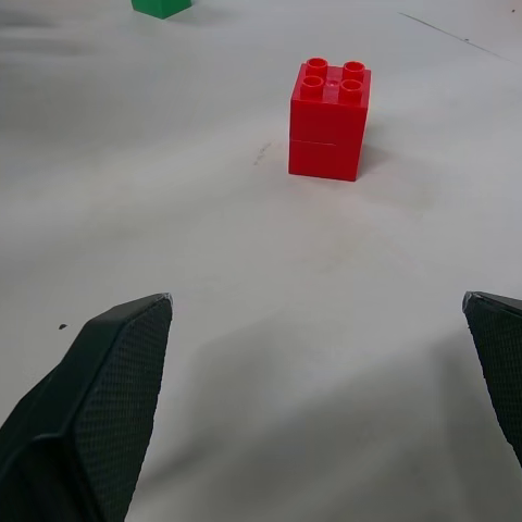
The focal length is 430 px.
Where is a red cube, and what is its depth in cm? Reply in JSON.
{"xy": [331, 95], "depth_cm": 17.8}
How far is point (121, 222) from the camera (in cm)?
17.8
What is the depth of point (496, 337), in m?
0.09
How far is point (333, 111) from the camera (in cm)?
17.6
